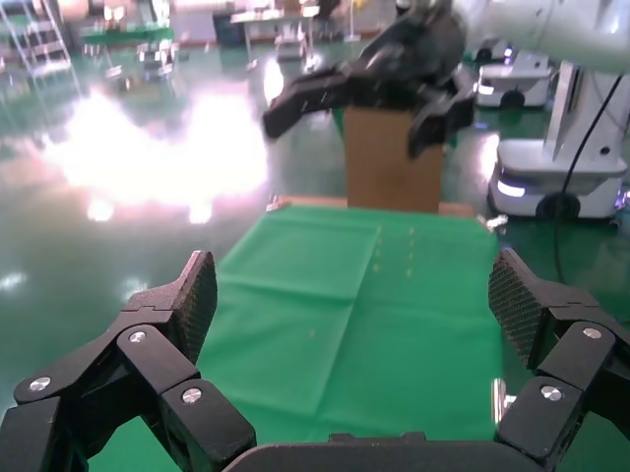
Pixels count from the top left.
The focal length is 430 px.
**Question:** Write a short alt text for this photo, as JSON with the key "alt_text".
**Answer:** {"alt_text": "A robot gripper's view of a table covered in green cloth, with another robotic arm and a shiny workshop floor beyond."}

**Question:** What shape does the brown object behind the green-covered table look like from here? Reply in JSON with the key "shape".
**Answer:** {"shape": "rectangular"}

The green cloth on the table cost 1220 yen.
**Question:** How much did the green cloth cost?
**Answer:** The green cloth cost 1220 yen.

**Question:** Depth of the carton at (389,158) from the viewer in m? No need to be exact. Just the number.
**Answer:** 1.7

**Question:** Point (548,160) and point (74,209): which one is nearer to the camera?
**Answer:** point (548,160)

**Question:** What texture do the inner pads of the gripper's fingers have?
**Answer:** The inner pads have a fine, bumpy grid-like texture.

